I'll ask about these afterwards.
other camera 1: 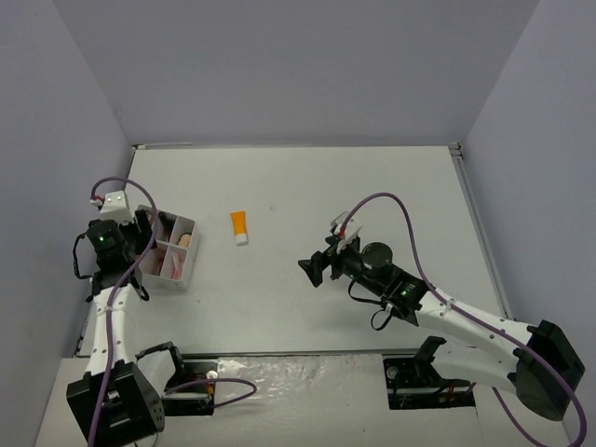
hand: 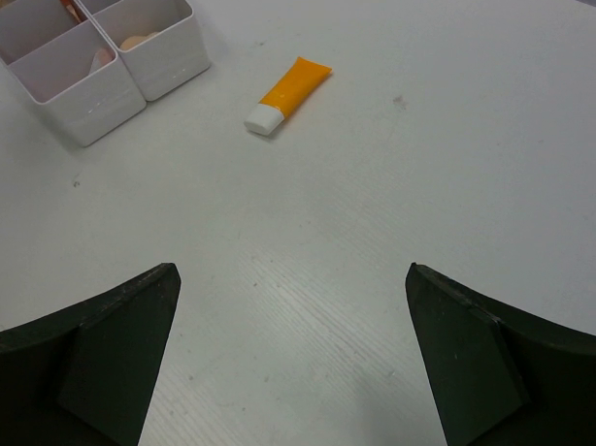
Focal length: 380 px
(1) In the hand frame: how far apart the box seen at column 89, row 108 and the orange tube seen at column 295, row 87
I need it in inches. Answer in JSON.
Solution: {"estimate_in": 8.6}
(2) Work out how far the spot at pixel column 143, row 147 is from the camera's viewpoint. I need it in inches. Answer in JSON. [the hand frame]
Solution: {"estimate_in": 16.2}
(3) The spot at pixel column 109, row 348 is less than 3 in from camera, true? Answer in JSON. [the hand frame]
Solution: {"estimate": false}
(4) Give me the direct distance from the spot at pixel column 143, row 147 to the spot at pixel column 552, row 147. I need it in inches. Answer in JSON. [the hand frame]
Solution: {"estimate_in": 16.2}
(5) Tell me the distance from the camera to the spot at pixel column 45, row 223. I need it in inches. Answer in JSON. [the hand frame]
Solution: {"estimate_in": 14.9}
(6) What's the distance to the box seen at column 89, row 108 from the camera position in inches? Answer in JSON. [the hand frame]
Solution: {"estimate_in": 15.4}
